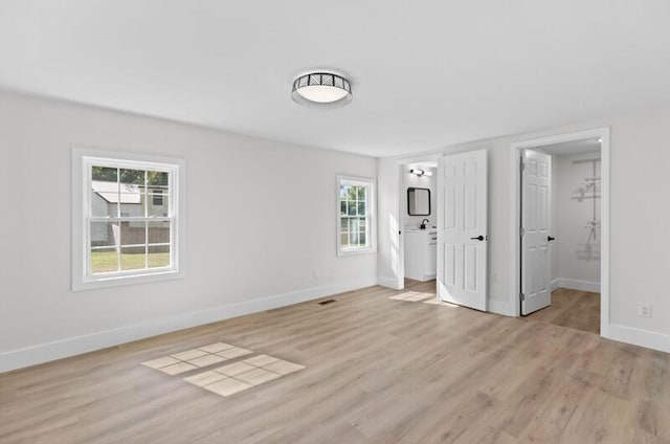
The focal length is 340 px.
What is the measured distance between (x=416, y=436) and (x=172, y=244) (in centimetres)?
325

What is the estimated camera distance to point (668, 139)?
3.33 meters

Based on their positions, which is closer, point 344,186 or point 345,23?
point 345,23

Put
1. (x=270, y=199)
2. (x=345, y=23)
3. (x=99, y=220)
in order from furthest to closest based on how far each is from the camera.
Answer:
1. (x=270, y=199)
2. (x=99, y=220)
3. (x=345, y=23)

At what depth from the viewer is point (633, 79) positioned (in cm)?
268

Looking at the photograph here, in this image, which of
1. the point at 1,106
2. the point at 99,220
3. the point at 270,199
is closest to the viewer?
the point at 1,106

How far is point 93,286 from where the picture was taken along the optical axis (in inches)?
134

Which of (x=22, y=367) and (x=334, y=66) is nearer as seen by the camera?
(x=334, y=66)

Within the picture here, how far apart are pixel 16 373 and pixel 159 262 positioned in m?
1.51

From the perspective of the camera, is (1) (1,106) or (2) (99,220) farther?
(2) (99,220)

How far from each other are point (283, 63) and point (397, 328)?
3076 mm

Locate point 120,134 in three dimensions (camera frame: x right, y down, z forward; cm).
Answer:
(-223, -91, 356)

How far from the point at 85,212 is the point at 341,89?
2805mm

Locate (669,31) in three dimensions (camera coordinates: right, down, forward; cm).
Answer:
(194, -110, 199)

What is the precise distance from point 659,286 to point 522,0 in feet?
11.0

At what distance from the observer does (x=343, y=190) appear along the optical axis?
6.01 meters

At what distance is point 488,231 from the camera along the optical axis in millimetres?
4762

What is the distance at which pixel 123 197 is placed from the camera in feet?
12.1

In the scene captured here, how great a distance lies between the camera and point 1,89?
2.90 m

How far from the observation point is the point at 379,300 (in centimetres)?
534

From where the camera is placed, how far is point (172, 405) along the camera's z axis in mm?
2402

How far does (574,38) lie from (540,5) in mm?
503

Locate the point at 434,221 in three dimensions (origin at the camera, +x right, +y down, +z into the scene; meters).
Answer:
(2.31, -0.01, 7.89)
